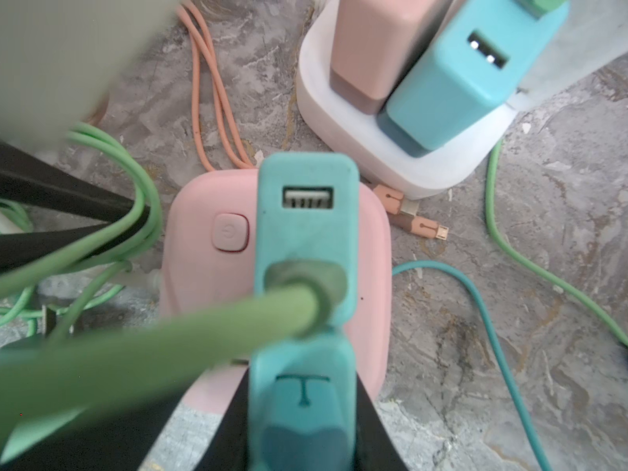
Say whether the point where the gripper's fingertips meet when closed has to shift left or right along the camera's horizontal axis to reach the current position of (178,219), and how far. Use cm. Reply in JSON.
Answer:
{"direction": "left", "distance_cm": 4.9}

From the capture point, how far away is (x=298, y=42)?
0.148m

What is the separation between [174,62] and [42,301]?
140mm

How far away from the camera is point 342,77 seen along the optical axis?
104 millimetres

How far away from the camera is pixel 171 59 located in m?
0.140

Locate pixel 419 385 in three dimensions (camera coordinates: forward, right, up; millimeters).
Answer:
(148, 56, -75)

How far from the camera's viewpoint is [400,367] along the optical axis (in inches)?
5.81

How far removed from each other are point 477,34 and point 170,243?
124 mm

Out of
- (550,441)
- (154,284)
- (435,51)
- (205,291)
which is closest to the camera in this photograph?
(435,51)

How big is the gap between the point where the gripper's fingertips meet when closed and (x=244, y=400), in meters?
0.026

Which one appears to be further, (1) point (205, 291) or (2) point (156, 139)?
(2) point (156, 139)

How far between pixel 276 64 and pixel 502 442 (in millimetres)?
229

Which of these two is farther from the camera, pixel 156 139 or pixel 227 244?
pixel 156 139

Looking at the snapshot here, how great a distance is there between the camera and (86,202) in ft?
0.272

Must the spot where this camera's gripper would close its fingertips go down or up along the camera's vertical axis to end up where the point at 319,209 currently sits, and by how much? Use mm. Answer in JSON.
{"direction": "up", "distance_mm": 55}

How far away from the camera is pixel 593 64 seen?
10.0 centimetres

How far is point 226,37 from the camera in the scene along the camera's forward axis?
0.472 feet

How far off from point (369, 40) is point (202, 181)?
7.8 centimetres

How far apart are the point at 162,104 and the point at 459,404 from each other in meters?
0.223

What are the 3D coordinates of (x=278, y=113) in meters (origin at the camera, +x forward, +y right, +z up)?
(0.145, -0.021, 0.064)

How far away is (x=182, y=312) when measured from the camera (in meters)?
0.106

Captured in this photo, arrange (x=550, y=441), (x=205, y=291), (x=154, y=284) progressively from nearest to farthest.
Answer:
(x=205, y=291), (x=154, y=284), (x=550, y=441)

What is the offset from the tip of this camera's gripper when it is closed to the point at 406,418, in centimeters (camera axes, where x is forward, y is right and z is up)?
(5.2, 5.8, -4.2)

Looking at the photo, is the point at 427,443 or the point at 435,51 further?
the point at 427,443

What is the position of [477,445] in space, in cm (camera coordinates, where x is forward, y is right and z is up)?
(15.1, 8.6, -10.5)

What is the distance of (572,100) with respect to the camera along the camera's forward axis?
16.6 centimetres

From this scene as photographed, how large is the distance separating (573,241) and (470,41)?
0.472ft
